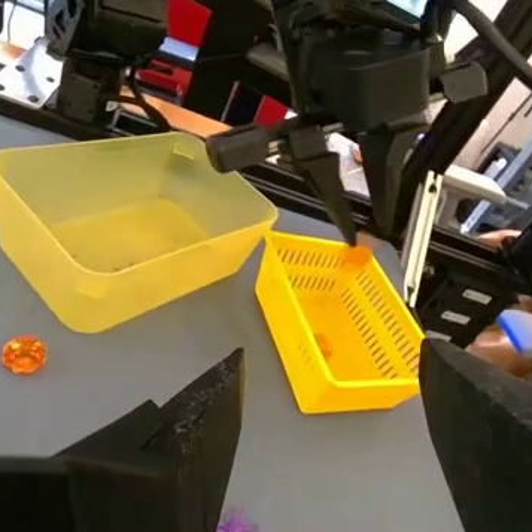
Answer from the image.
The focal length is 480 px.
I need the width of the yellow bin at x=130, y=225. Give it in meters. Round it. 0.20 m
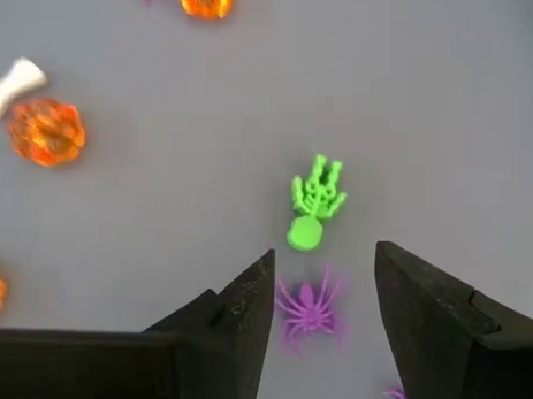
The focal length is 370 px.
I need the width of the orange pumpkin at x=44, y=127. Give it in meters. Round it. 0.02 m
